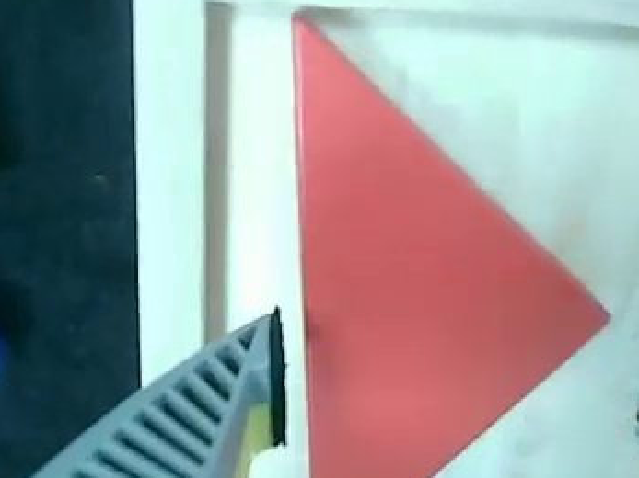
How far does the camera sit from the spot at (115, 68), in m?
0.123m or so.
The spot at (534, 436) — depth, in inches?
Its depth is about 5.8in.
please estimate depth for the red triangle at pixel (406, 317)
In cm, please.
Its depth is about 12.9cm.
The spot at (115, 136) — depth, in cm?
About 12.7cm.
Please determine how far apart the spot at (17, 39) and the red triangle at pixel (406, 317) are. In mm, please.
They're about 70mm apart.
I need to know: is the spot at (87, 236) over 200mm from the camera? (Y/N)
N
